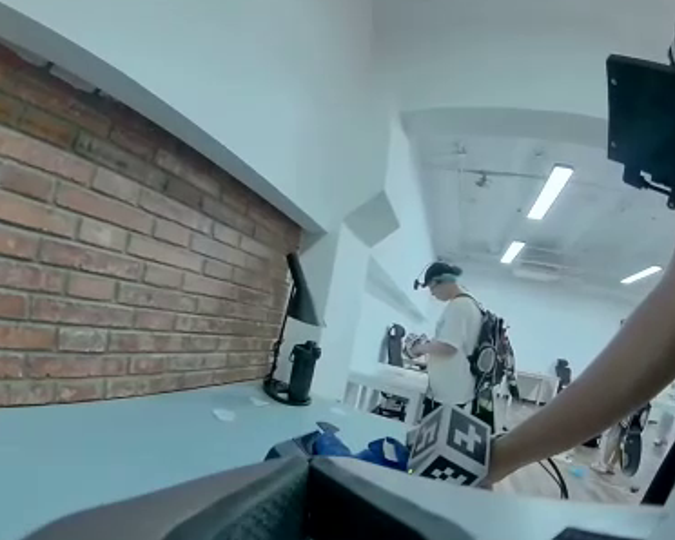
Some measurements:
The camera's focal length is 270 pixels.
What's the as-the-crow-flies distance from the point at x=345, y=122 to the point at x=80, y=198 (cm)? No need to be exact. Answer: 110 centimeters
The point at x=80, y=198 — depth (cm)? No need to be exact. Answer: 43 centimeters
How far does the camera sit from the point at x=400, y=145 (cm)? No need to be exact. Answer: 140 centimeters
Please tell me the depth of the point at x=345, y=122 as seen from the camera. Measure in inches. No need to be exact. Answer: 48 inches
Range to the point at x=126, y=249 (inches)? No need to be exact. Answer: 21 inches
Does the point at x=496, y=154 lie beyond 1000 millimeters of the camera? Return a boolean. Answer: true
